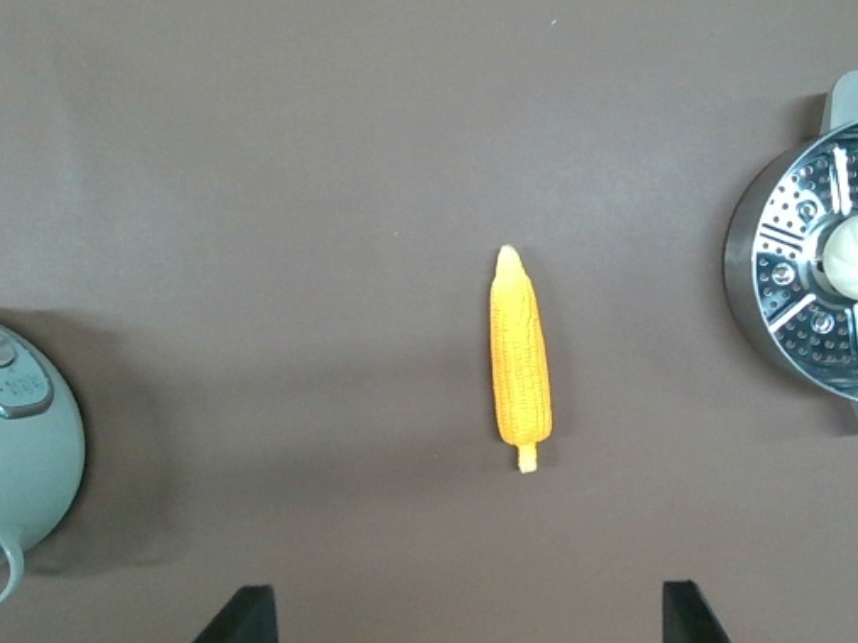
Is the width of the corn located at [520, 368] greater than 0.03 m?
A: Yes B: No
Answer: A
in this photo, which way does the pale loop handle located at [16, 564] have to slide to end up at the corn located at [520, 368]: right or left?
A: left B: right
Answer: B
The corn located at [520, 368] is the goal: which vertical direction on screen gets the pale loop handle located at [16, 564] there?
A: down B: up
Answer: B
